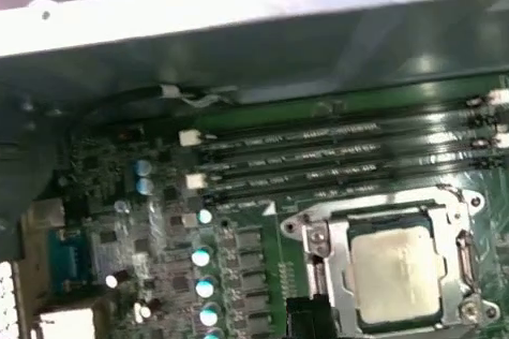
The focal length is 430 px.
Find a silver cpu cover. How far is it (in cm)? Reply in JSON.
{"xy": [391, 256], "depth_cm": 20.4}
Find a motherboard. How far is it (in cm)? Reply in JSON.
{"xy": [453, 212], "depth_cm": 20.9}
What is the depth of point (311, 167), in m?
0.21
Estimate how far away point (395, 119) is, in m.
0.21
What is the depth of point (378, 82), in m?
0.21
